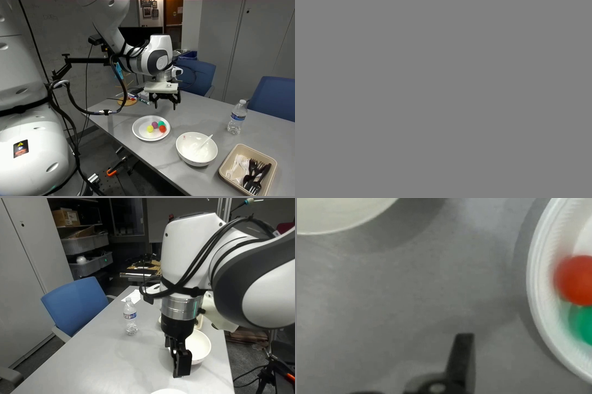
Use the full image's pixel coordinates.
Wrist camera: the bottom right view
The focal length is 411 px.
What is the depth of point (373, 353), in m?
0.384
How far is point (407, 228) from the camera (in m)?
0.335
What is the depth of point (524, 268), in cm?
34.3
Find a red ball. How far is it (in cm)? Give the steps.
Location: (582, 280)
Opposite edges: (582, 255), (582, 305)
Apparent size = 305 - 255 = 50 px
Actual size ≈ 3.8 cm
Distance from the camera = focal length · actual size / apparent size = 411 · 3.8 / 50 = 31.2 cm
